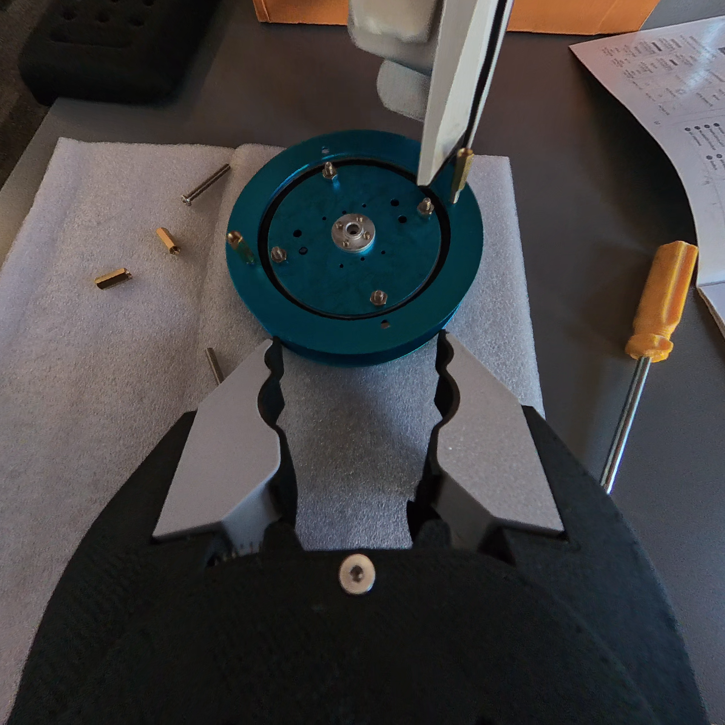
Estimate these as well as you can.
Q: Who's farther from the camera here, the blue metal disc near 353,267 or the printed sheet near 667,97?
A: The printed sheet
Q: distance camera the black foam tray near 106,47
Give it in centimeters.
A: 19.5 centimetres
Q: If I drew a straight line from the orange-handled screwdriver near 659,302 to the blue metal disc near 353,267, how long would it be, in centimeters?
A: 15.1 centimetres
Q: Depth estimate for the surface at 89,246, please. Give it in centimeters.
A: 16.9 centimetres
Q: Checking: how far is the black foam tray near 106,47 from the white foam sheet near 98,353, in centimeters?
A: 20.5 centimetres
